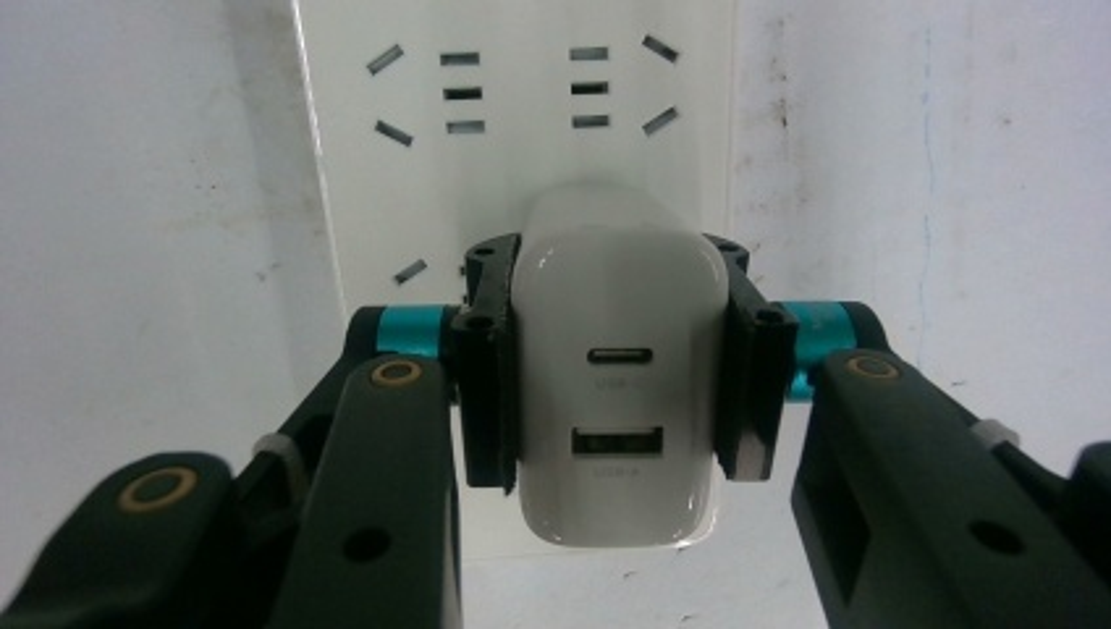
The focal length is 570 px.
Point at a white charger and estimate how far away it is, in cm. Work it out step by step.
Position in the image: (619, 294)
Edges: (520, 365), (716, 365)
Apparent size = 716 - 520 = 196 px
Physical size ~ 3.1 cm
Distance = focal length * physical size / apparent size = 570 * 3.1 / 196 = 9.0 cm
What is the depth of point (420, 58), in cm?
10.9
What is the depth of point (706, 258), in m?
0.085
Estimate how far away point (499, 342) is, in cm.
8.0
